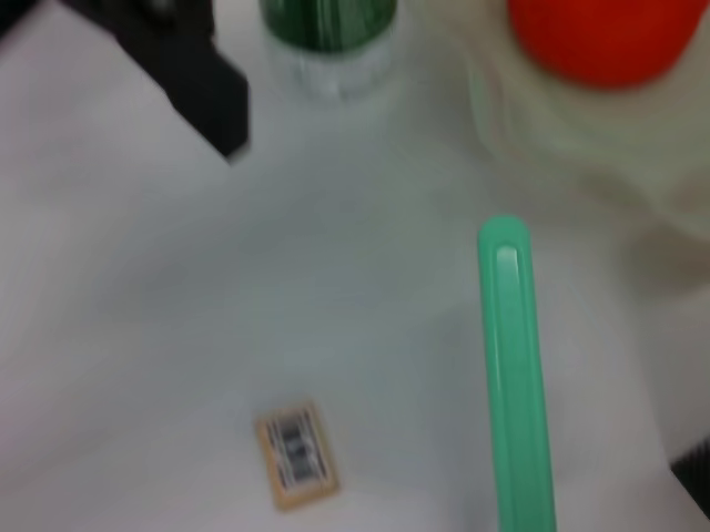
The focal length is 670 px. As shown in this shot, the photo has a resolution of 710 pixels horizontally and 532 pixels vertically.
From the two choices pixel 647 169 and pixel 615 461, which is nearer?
pixel 615 461

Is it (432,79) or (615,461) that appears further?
(432,79)

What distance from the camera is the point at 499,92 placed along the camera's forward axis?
0.299 meters

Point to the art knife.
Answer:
(519, 366)

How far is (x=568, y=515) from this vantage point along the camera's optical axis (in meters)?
0.233

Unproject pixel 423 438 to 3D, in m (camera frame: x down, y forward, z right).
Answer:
(0.062, 0.244, 0.022)

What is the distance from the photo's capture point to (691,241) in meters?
0.274

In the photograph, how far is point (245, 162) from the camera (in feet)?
0.949

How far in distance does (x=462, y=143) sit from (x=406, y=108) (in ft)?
0.099

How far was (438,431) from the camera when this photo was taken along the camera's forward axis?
24.5cm

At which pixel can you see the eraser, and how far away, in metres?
(296, 453), 0.233 metres

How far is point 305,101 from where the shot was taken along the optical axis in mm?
301

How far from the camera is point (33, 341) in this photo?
25.9cm

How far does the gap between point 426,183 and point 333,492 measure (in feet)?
0.427

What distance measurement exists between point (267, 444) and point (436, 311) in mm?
81

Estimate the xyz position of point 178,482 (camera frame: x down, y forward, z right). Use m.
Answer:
(0.076, 0.238, -0.065)

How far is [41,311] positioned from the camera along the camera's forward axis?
263 millimetres

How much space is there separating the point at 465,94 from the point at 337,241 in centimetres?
9.1
